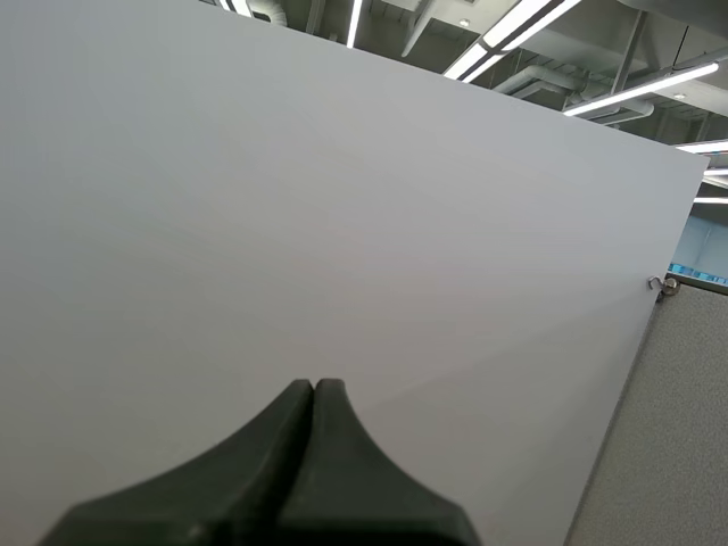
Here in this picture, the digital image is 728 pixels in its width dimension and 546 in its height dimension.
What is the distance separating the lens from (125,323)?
48.4cm

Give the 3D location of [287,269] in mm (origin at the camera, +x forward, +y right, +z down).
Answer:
(481, -87, -9)

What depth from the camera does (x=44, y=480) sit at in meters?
0.523

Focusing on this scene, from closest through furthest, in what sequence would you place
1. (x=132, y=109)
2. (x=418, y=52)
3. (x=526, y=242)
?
(x=132, y=109), (x=526, y=242), (x=418, y=52)

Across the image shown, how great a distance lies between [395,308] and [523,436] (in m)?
0.240

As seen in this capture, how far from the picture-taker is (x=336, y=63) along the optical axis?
436mm

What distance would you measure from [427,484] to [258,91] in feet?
1.646

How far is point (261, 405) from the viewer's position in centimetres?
51.9

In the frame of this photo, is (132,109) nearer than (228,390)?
Yes

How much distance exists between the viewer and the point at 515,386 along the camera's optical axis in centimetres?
53.7

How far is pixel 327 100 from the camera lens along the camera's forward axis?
1.453ft

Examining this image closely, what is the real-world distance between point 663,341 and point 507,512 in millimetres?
295

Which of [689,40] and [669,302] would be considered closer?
[669,302]

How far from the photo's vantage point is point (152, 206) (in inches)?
17.96

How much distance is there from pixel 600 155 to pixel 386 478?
50.9 centimetres

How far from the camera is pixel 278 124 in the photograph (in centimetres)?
44.5

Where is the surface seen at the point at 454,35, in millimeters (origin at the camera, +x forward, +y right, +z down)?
(4644, 929, -2568)
